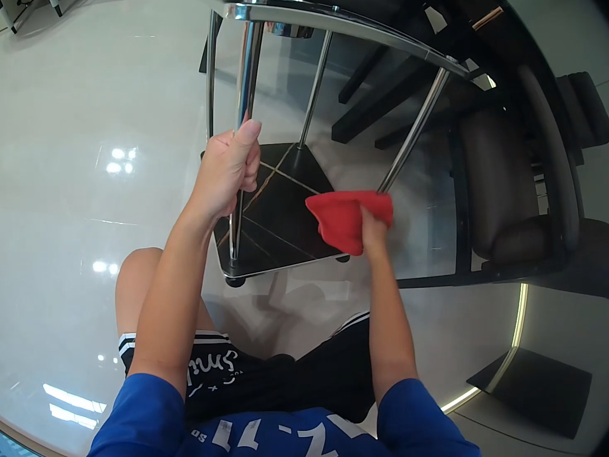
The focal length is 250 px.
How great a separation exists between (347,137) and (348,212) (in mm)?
478

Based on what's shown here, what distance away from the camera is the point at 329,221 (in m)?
0.525

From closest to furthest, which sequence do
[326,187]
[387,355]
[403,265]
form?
[387,355]
[326,187]
[403,265]

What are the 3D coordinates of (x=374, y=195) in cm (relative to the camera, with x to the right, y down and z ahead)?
(13.5, -6.1, 46.7)

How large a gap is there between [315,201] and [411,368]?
1.261 ft

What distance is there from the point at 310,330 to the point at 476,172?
2.235 feet

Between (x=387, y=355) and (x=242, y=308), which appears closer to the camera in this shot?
(x=387, y=355)

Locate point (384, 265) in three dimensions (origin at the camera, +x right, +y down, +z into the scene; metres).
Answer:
(0.155, 0.071, 0.469)

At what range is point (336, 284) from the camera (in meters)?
0.822

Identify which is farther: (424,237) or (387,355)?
(424,237)

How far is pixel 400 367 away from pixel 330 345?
0.799 ft

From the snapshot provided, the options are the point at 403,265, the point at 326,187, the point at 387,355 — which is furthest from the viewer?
the point at 403,265

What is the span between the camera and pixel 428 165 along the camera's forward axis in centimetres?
108.7

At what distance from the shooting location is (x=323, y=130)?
894 mm

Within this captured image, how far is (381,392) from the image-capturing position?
1.132ft

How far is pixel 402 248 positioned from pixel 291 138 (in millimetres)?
588

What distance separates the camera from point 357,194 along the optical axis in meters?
0.483

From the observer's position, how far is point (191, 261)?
0.900 ft

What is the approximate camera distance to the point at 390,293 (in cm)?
44.7

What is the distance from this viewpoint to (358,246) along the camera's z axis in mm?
525

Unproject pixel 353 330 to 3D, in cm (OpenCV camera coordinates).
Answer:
(14.0, 28.2, 65.9)

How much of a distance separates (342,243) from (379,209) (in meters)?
0.114
